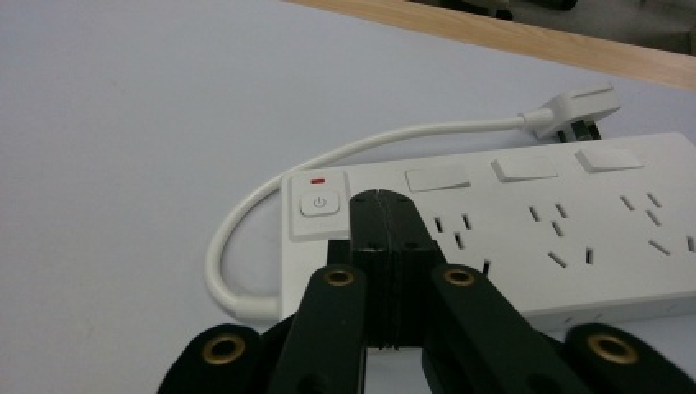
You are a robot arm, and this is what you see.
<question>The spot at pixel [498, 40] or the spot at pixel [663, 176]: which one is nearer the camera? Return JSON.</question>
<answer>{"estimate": "spot at pixel [663, 176]"}</answer>
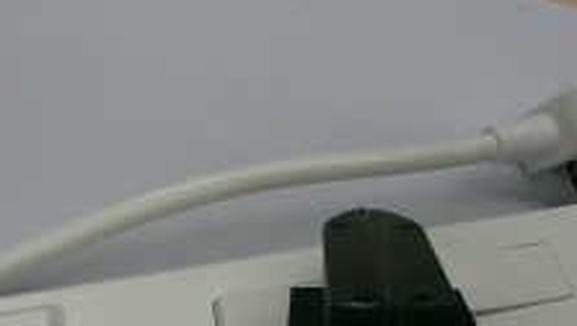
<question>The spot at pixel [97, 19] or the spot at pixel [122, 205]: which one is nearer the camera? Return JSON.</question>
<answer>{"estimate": "spot at pixel [122, 205]"}</answer>
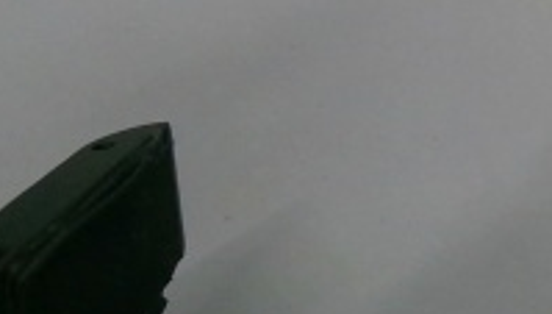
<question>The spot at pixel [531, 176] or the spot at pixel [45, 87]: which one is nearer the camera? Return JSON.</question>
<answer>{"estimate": "spot at pixel [531, 176]"}</answer>
